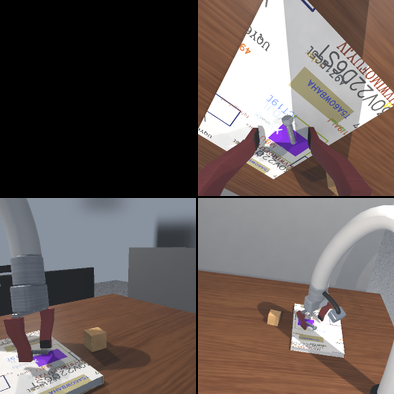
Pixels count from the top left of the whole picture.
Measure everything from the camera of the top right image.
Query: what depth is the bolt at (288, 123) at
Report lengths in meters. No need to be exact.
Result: 0.13 m
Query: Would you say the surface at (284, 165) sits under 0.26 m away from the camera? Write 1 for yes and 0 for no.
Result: 1
